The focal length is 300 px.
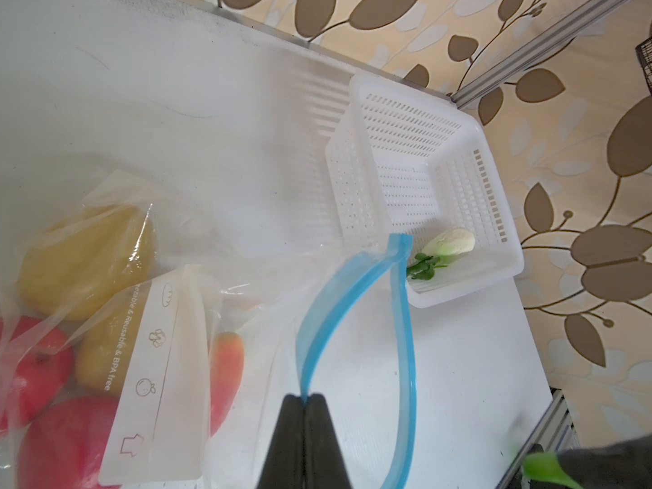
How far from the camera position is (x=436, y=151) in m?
0.584

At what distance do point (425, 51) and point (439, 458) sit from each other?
0.683 meters

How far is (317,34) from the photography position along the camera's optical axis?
50.5cm

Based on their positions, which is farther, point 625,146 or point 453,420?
point 625,146

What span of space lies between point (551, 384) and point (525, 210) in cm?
40.2

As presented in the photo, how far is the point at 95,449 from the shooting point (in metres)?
0.167

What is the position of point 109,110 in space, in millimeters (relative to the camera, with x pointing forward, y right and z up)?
(268, -205, 118)

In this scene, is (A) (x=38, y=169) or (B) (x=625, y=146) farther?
(B) (x=625, y=146)

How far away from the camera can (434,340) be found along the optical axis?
0.496m

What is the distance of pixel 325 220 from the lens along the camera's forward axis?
1.343 feet

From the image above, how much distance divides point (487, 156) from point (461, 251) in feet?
0.561

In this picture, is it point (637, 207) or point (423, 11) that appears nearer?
point (423, 11)

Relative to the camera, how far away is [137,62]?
0.297 metres

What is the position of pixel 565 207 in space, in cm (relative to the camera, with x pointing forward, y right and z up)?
(72.9, 54.3, 7.9)

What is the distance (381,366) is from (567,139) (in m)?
0.672

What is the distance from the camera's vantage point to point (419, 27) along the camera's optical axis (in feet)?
1.855

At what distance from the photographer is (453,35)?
615 millimetres

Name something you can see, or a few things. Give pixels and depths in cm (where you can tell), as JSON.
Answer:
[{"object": "blue zipper", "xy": [406, 344]}, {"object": "white perforated basket", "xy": [360, 176], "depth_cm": 35.8}, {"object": "white radish", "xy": [451, 244], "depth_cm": 50.2}, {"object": "red-yellow fruit", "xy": [225, 372]}]
